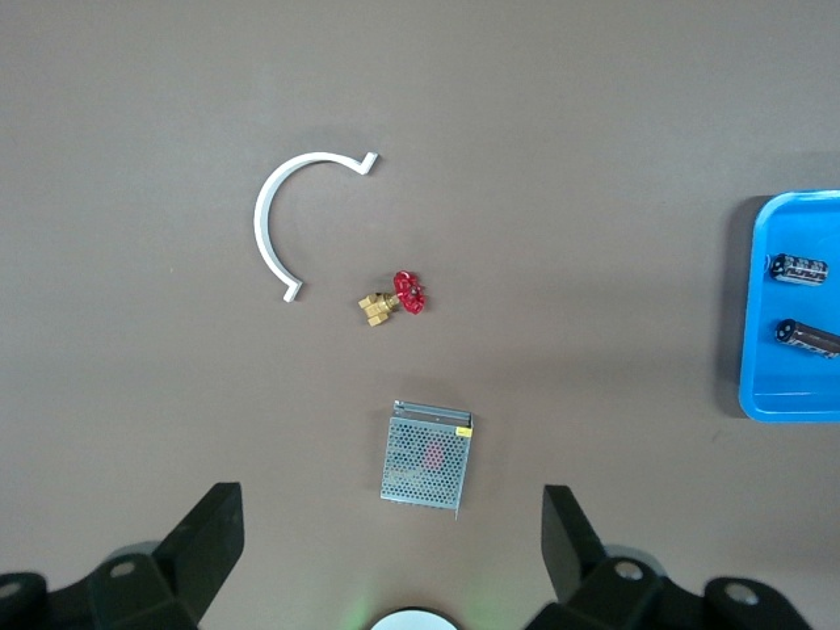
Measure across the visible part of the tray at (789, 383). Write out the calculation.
Physical size ≈ 26.3 cm
Opposite edges: (789, 192), (789, 421)
Apparent size = 421 − 192 = 229 px
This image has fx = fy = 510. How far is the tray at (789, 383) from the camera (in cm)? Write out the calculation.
Distance = focal length × physical size ÷ apparent size = 510 × 26.3 ÷ 229 = 58.6 cm
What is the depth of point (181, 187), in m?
0.604
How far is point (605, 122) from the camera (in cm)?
56.4
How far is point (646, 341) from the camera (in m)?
0.610
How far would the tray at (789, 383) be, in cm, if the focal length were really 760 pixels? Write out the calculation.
Distance = focal length × physical size ÷ apparent size = 760 × 26.3 ÷ 229 = 87.3 cm
